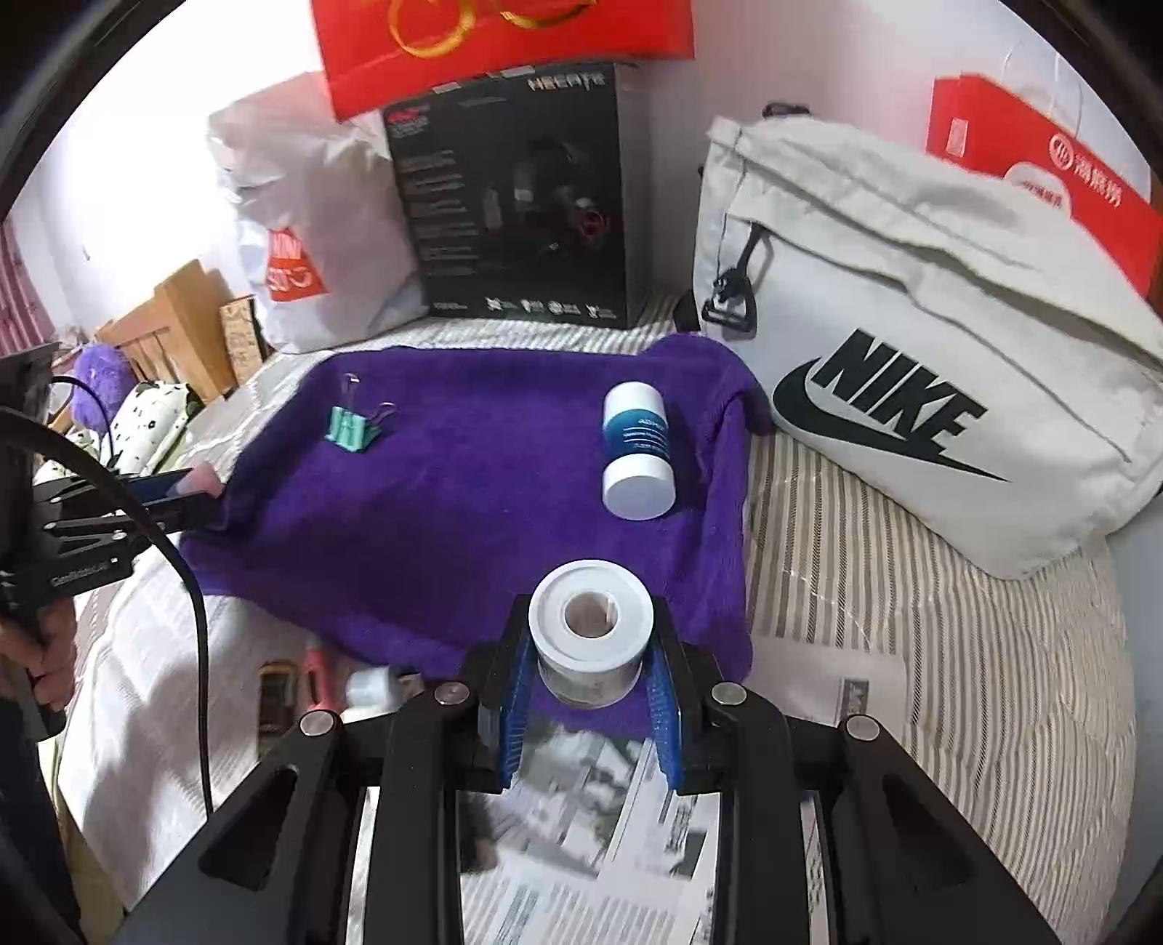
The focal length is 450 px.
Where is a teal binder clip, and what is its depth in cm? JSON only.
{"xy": [353, 429], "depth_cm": 28.6}
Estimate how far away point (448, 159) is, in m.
0.279
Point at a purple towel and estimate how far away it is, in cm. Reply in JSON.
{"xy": [473, 473], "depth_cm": 26.6}
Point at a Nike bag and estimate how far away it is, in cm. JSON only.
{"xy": [909, 350], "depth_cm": 17.3}
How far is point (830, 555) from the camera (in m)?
0.216
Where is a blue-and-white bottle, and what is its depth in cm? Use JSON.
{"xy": [638, 451], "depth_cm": 21.9}
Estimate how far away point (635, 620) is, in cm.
10.1
